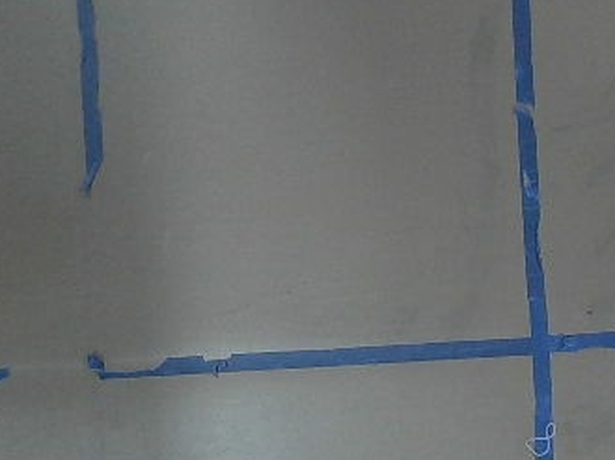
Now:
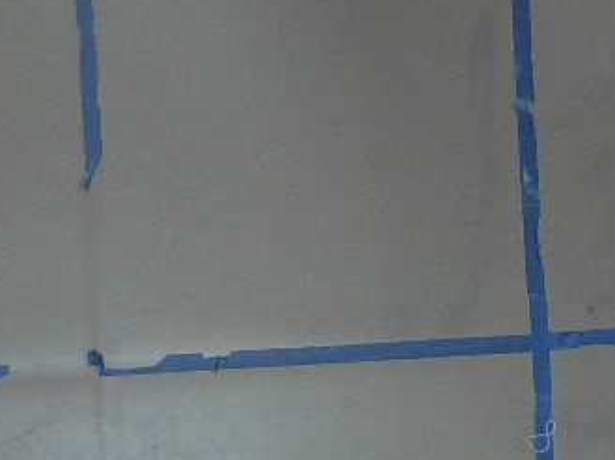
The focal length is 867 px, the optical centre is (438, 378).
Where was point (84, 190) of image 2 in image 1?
[85, 194]
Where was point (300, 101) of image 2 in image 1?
[301, 105]
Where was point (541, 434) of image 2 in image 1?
[541, 437]
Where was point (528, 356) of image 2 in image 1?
[528, 359]
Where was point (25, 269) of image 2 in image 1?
[26, 272]
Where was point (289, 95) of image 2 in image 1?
[290, 99]
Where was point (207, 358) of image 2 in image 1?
[208, 361]
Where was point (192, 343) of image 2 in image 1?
[193, 346]
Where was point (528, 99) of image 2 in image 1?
[528, 102]
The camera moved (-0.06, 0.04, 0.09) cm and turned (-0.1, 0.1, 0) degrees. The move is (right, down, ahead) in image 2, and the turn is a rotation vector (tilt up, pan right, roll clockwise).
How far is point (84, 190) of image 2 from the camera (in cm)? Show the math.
Match in image 1: (85, 194)
Lens distortion: small
Without the rotation = (85, 194) rotated by (0.1, -0.1, 0) degrees = (83, 192)
Disparity in y = 192 - 190 = 2 px, too small to triangulate
Depth ≈ 48.5 cm
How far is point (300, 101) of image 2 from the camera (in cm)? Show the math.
Match in image 1: (301, 105)
Lens distortion: small
Without the rotation = (301, 105) rotated by (0.1, -0.1, 0) degrees = (299, 103)
Disparity in y = 103 - 101 = 2 px, too small to triangulate
Depth ≈ 48.3 cm
